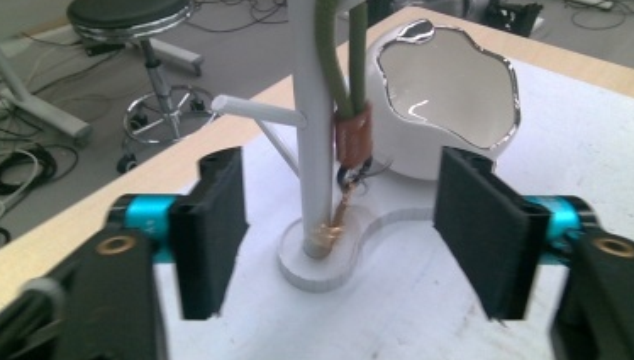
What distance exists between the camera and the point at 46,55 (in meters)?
1.66

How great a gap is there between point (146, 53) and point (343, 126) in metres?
1.05

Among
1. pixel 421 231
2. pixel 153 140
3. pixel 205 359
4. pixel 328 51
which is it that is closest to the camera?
pixel 328 51

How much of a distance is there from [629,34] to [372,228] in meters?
2.65

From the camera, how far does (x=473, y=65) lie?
1.020 ft

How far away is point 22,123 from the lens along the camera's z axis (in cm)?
132.4

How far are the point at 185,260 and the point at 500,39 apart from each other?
62.6 cm

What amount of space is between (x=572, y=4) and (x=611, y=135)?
8.821 feet

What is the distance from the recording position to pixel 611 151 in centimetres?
36.9

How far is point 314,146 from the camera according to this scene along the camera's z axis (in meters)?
0.19

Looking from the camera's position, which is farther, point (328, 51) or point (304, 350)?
point (304, 350)

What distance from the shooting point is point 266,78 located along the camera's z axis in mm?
1565

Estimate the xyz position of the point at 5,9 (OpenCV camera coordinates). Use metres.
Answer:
(-1.041, -0.570, 1.175)

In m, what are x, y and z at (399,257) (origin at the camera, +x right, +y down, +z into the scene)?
(0.061, 0.058, 0.279)

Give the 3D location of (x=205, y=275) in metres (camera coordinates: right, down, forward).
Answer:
(-0.024, 0.021, 0.080)

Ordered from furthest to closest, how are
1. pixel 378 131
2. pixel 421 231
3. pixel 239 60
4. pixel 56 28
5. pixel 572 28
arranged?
1. pixel 572 28
2. pixel 56 28
3. pixel 239 60
4. pixel 421 231
5. pixel 378 131

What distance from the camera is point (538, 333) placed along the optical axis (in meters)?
0.24

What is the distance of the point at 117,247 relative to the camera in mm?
67

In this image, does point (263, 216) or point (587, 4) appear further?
point (587, 4)

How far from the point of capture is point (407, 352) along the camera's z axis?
0.23 m

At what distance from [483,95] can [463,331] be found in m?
0.18

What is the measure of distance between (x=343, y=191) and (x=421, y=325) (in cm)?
11.0

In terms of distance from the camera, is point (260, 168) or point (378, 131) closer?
point (378, 131)
